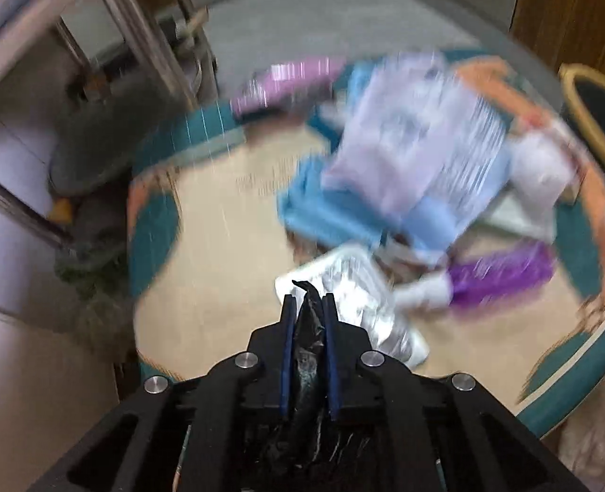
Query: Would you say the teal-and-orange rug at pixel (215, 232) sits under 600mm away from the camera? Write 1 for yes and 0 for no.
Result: 1
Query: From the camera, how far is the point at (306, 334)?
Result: roughly 103mm
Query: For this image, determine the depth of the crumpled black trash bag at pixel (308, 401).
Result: roughly 80mm
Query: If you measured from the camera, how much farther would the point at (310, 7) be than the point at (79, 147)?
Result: roughly 499mm
